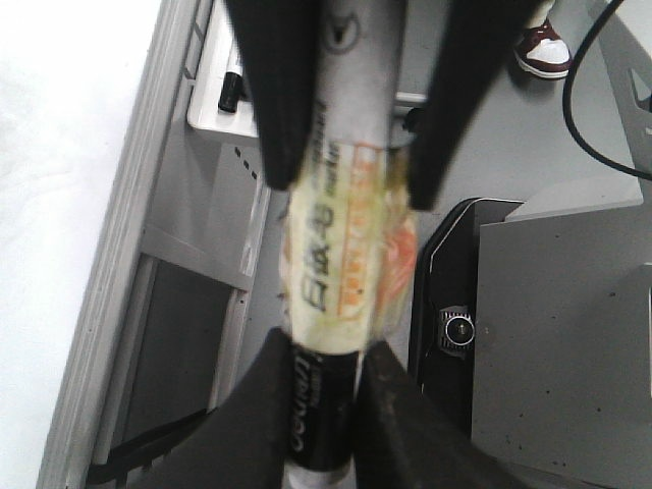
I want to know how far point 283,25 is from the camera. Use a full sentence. The range from the camera to point 283,25 is 71 mm.
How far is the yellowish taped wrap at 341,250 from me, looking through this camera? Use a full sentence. Looking through the camera, the yellowish taped wrap at 341,250 is about 89 mm away.
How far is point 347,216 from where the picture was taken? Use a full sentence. Measured from the camera, point 347,216 is 87 mm away.
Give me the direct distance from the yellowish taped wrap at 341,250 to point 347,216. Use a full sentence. The estimated distance from point 347,216 to the yellowish taped wrap at 341,250 is 6 mm.
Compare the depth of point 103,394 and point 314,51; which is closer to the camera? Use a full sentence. Checking point 103,394 against point 314,51, the one with less depth is point 314,51.
